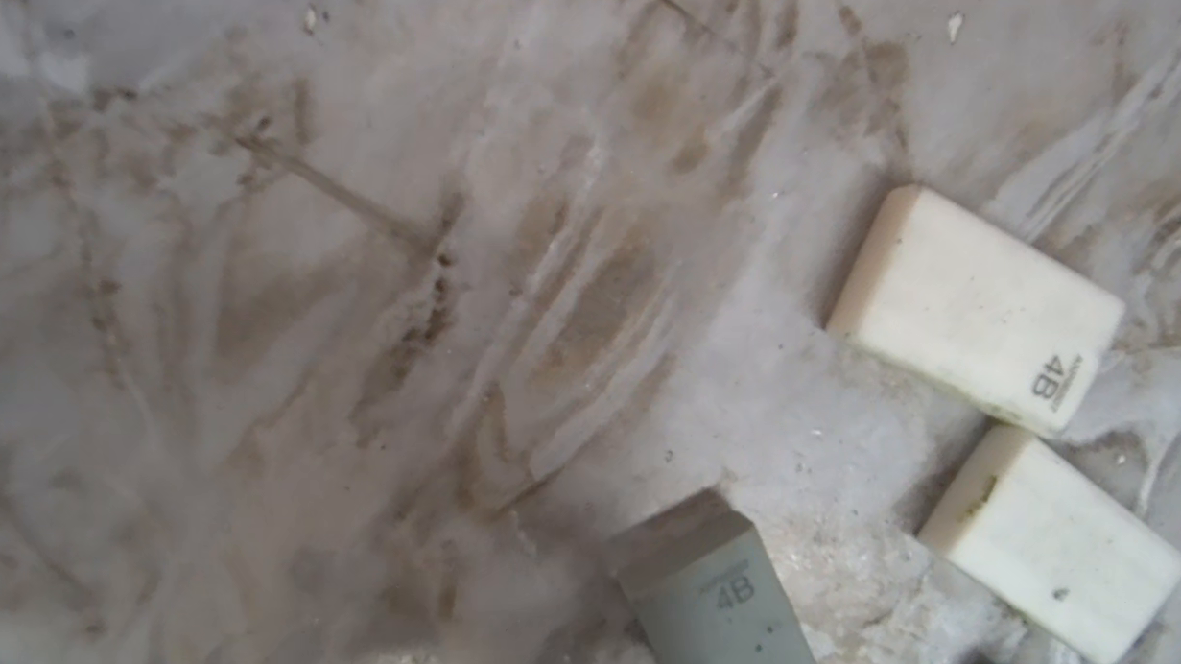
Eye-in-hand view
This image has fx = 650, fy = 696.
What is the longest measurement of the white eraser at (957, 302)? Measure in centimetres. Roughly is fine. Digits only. 4
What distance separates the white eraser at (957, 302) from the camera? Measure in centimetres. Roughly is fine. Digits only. 10
